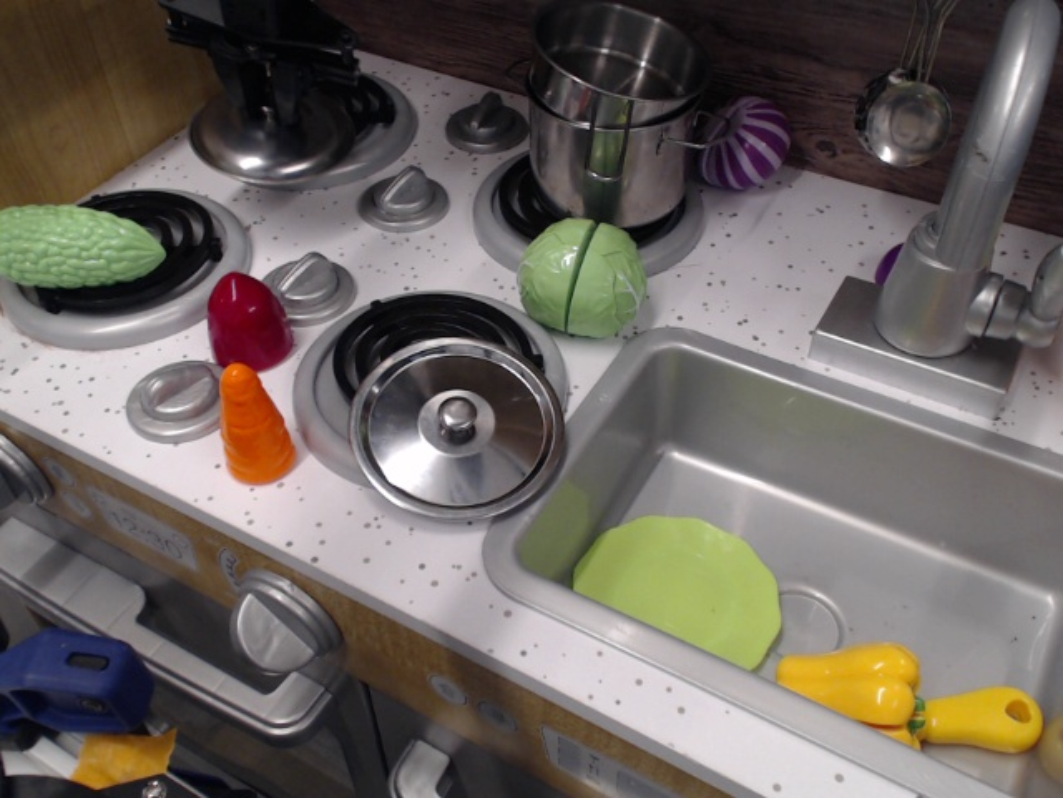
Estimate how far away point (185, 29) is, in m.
0.524
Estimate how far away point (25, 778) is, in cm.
26.3
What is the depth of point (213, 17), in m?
0.506
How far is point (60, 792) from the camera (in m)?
0.260
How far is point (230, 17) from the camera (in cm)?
49.8
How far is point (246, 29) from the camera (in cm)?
50.3
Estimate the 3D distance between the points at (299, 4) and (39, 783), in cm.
39.5
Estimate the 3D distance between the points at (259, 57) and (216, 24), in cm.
2.9
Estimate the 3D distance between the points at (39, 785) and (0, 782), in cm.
1.0
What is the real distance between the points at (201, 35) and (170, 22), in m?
0.018
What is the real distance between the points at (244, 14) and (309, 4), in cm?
3.8
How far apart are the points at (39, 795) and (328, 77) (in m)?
0.384
